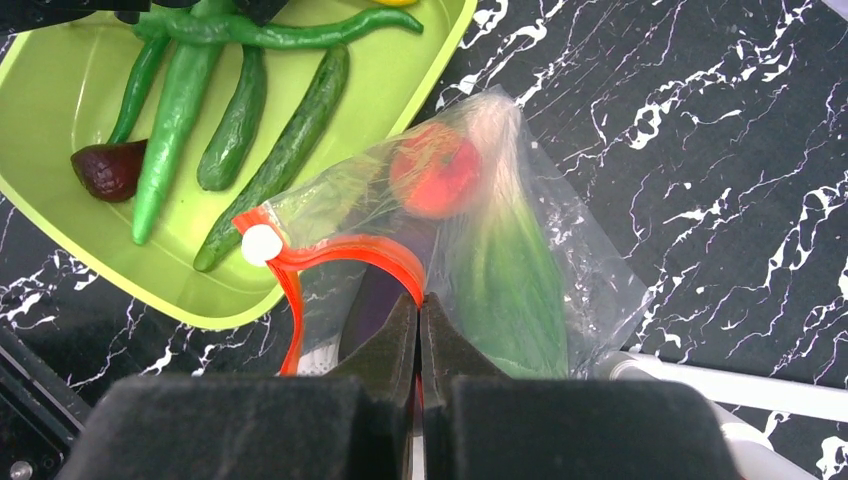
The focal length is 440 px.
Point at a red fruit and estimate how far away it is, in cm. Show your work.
Location: (107, 164)
Endpoints: (108, 144), (114, 202)
Apparent span = sqrt((114 - 108)^2 + (202 - 144)^2) = 58 px
Real span ≈ 4.8 cm
Distance = focal length * real span / apparent span = 440 * 4.8 / 58 = 36.4 cm
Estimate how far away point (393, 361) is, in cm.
8.6
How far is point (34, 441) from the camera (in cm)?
39.2
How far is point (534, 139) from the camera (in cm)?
37.9
